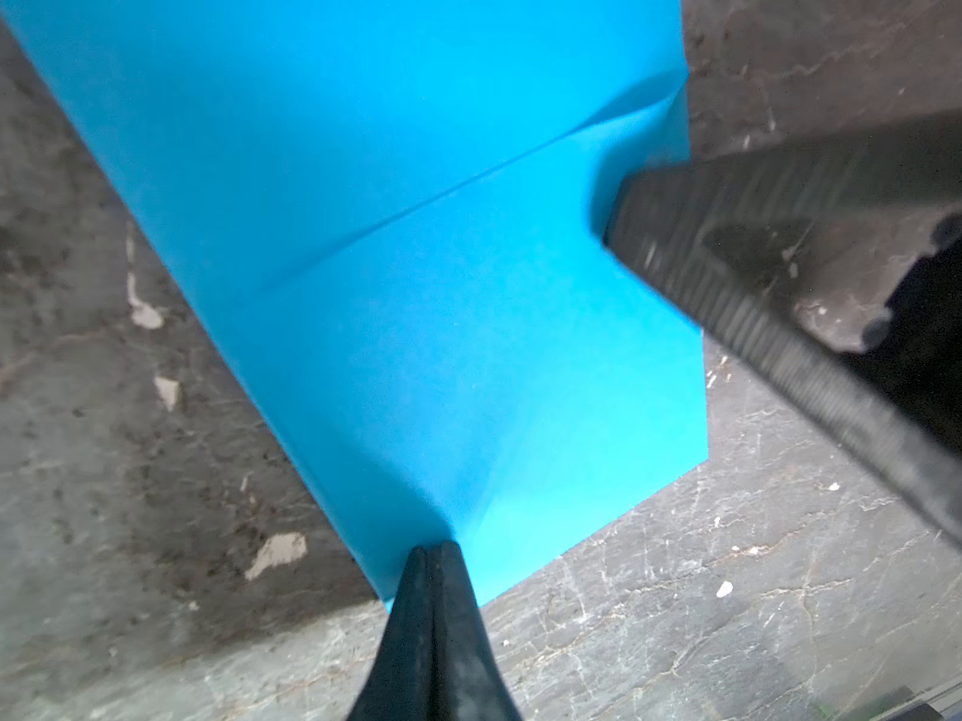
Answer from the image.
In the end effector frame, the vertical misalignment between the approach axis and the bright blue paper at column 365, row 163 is 0.083 metres up.
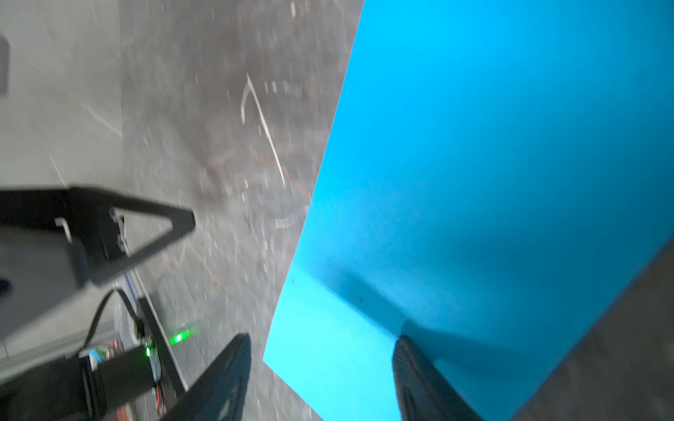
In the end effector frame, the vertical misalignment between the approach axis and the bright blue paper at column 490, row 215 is 0.054 metres up.
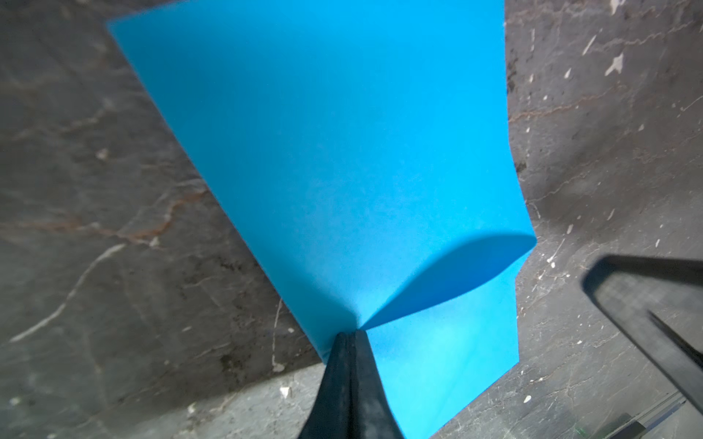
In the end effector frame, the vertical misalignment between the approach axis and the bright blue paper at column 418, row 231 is 0.040 metres up.
